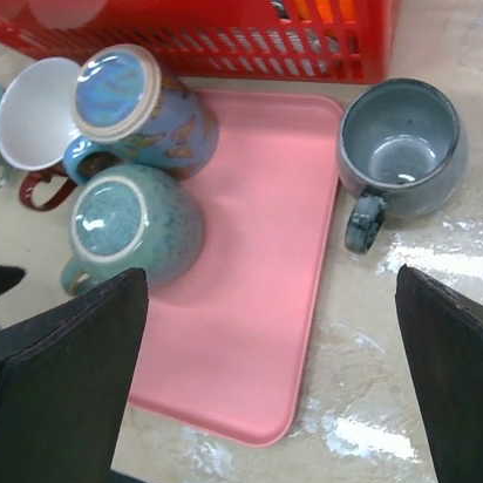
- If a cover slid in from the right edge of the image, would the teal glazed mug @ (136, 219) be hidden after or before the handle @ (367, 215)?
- After
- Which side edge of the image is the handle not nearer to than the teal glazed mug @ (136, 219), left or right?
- Left
